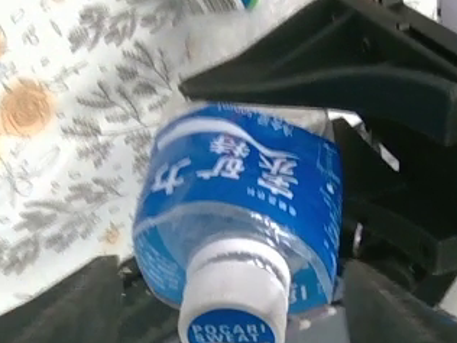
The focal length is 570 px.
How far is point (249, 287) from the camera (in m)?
0.153
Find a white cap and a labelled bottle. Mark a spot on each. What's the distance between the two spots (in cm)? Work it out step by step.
White cap: pixel (236, 293), depth ≈ 15.1 cm
Labelled bottle: pixel (236, 232), depth ≈ 17.0 cm
Gap in the image plane ≈ 1.5 cm
Depth gap = 17.0 - 15.1 = 1.9 cm
Straight-line distance = √(gap in the image plane² + depth gap²) = √(1.5² + 1.9²) = 2.4 cm
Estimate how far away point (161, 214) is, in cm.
17.7
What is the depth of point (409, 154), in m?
0.239
